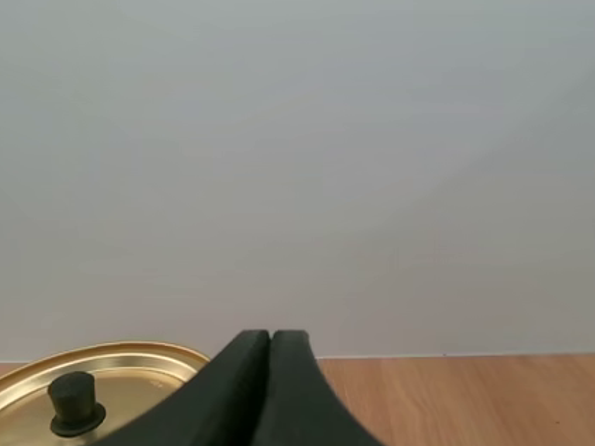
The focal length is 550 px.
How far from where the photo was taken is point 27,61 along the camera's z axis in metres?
0.437

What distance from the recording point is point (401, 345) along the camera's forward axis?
0.513m

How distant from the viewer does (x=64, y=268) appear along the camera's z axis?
1.631 ft

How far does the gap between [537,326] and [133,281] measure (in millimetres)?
375

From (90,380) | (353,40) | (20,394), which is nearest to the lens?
(90,380)

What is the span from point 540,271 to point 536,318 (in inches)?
1.85

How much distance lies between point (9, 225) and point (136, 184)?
0.118 metres

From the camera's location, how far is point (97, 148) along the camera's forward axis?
0.461 meters

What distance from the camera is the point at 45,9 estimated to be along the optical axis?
0.424m

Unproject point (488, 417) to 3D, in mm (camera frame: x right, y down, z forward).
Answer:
(149, 152, 421)

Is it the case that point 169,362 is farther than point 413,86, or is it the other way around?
point 413,86

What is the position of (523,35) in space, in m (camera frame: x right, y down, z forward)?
(0.182, -0.151, 0.427)

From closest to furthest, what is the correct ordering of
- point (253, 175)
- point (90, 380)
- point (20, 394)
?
point (90, 380), point (20, 394), point (253, 175)

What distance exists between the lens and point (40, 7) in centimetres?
42.3

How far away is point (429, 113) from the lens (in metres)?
0.448

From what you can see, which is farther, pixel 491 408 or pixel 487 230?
pixel 487 230

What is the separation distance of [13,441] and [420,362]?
33.5cm

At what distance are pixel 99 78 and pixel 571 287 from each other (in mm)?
448

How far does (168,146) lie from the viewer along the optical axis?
459 mm

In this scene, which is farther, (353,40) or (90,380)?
(353,40)

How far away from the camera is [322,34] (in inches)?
16.82

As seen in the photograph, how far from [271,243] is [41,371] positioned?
0.203 metres

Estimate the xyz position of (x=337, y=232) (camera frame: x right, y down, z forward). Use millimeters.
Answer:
(36, 8, 481)
